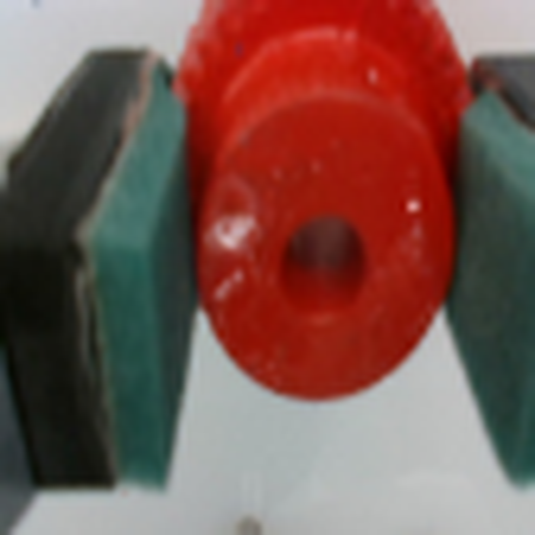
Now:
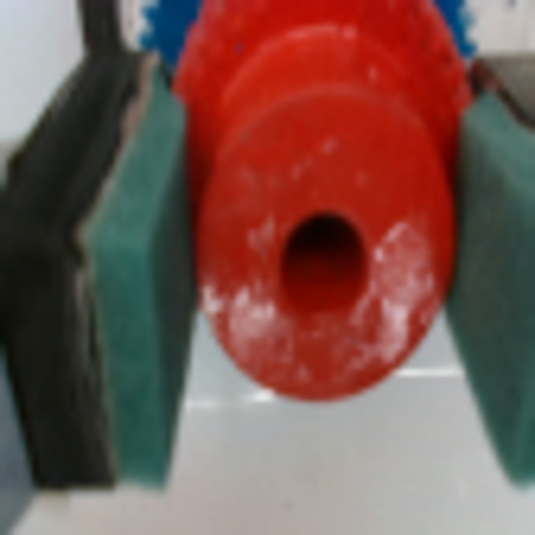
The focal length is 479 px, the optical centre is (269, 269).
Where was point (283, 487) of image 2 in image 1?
out of view
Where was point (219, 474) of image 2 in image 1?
out of view
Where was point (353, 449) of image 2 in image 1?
out of view
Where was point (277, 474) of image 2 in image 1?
out of view
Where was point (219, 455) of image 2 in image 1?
out of view
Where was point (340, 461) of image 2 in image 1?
out of view
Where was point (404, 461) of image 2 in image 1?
out of view
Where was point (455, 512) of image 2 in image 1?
out of view
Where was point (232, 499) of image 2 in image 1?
out of view
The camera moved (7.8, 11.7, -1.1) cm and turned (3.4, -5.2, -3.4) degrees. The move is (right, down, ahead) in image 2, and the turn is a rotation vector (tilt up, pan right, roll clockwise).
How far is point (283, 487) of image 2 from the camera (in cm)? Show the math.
Same point in image 1: out of view, so can't triangulate
Estimated depth ≈ 35.0 cm
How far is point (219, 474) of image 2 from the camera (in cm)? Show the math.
Same point in image 1: out of view, so can't triangulate
Estimated depth ≈ 34.7 cm
